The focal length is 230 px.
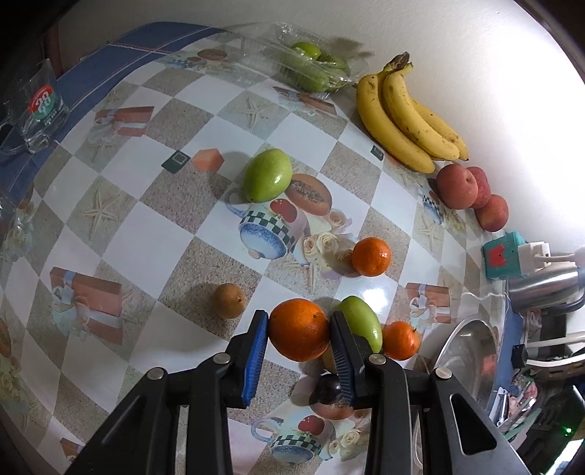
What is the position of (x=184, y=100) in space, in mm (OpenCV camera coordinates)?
(-131, -184, 191)

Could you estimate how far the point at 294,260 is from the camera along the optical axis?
0.196m

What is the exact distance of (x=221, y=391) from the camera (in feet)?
0.197

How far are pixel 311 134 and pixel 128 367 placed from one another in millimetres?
297

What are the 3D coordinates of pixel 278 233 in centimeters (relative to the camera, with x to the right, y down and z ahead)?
(-1.6, -2.1, 19.7)

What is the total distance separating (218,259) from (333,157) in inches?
6.60

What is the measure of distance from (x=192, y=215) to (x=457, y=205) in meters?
0.360

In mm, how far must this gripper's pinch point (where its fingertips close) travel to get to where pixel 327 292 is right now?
75

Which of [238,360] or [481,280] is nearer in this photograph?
[238,360]

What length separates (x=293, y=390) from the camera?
0.168 meters

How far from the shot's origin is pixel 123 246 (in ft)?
0.487

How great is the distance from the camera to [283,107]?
0.232 m

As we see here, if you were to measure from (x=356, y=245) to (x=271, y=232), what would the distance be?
0.254ft

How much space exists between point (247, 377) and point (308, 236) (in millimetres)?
154

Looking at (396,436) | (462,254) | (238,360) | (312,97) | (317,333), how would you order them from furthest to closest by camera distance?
(462,254), (312,97), (317,333), (238,360), (396,436)

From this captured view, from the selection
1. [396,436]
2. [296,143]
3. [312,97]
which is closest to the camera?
[396,436]

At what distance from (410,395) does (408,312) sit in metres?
0.187

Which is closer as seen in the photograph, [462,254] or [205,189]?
[205,189]

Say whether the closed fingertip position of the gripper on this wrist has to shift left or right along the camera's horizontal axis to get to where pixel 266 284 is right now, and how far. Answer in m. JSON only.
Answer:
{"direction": "left", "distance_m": 0.024}

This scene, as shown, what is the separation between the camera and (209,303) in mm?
165

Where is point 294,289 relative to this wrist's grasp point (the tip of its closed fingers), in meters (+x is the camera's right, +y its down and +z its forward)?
(-0.002, -0.008, 0.060)

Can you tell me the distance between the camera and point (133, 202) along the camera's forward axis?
158mm

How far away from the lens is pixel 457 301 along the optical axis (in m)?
0.260

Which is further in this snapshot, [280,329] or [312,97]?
[312,97]

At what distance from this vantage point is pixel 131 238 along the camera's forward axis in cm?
15.2

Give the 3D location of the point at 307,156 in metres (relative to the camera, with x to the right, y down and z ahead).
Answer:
(0.012, -0.108, 0.225)

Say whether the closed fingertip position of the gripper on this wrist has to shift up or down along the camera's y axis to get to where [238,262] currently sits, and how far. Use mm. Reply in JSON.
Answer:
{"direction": "up", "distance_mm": 30}
